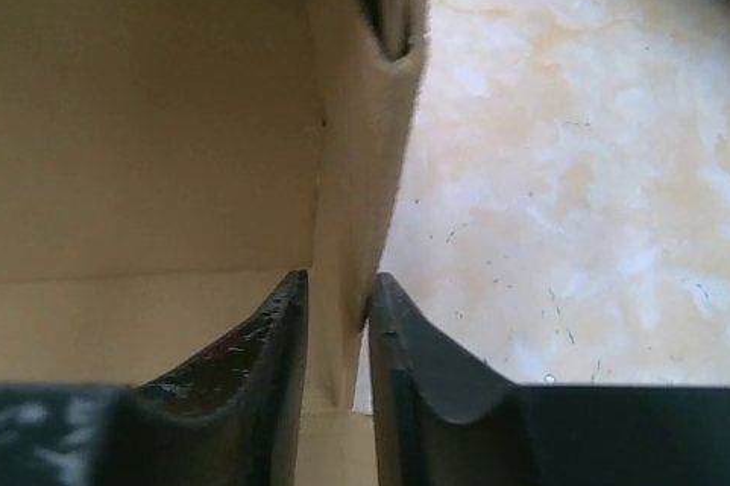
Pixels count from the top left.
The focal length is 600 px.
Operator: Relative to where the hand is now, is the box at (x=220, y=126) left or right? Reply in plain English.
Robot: My answer: left.
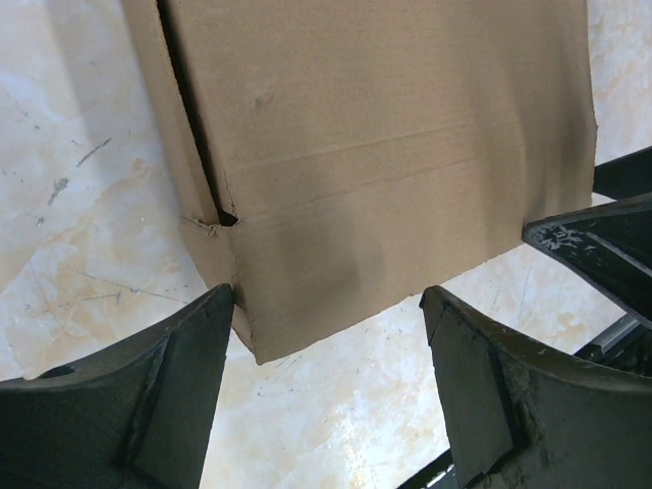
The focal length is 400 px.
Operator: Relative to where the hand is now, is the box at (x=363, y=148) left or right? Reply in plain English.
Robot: My answer: right.
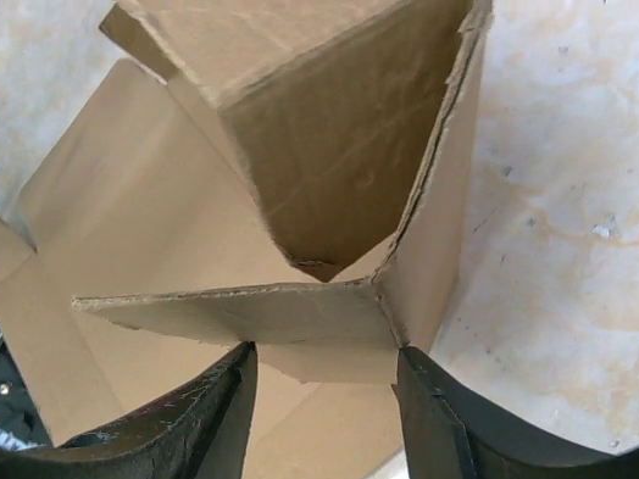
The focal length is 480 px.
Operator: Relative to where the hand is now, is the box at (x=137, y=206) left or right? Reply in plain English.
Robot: My answer: left.
